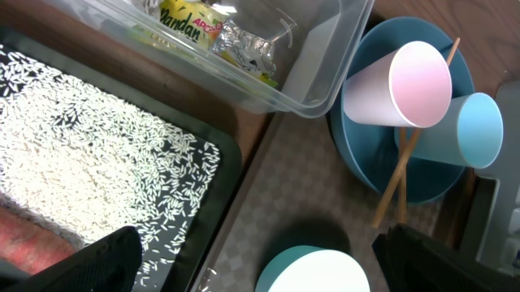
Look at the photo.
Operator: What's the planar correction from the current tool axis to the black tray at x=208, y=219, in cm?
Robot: Left by 5.0 cm and down by 9.9 cm.
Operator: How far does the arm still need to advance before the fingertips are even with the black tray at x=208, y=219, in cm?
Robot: ~12.2 cm.
